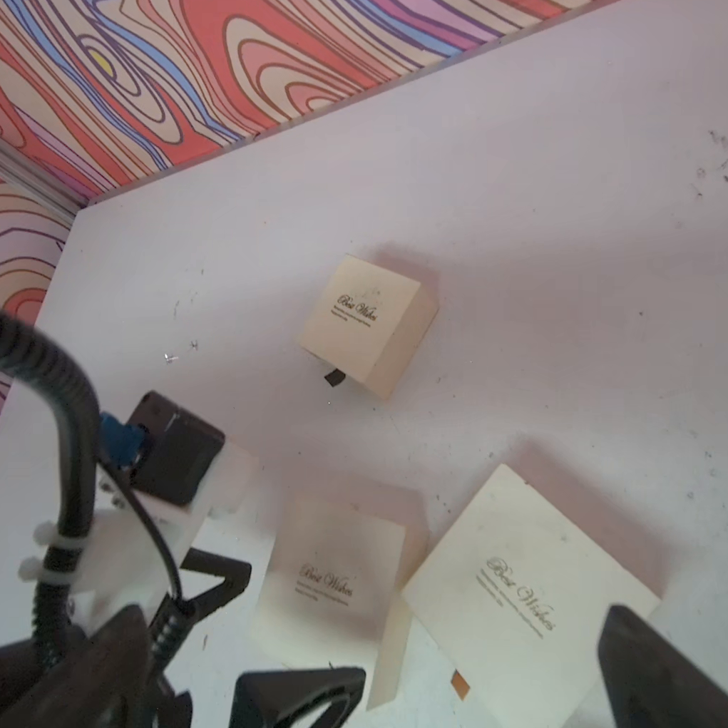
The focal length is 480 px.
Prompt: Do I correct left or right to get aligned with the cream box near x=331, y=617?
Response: left

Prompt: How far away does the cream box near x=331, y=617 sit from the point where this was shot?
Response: about 29.5cm

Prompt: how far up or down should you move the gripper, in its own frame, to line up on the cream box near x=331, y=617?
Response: 17.7cm down

